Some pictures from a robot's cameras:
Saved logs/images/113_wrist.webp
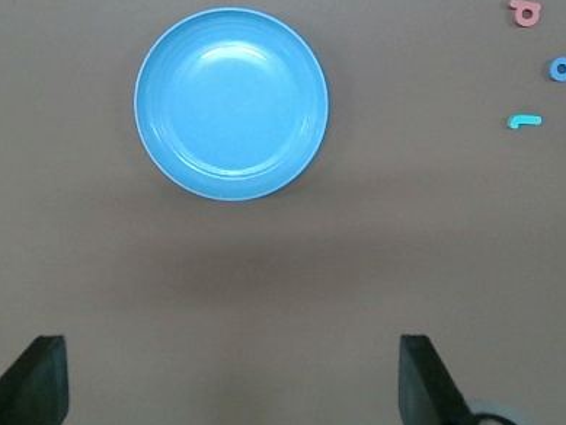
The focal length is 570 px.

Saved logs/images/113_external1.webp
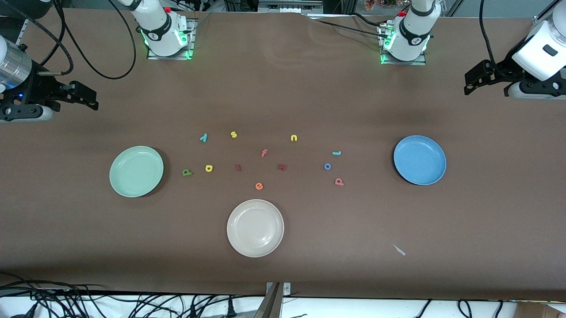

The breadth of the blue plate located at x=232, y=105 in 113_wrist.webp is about 199mm.
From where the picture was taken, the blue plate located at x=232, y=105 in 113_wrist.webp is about 593mm away.
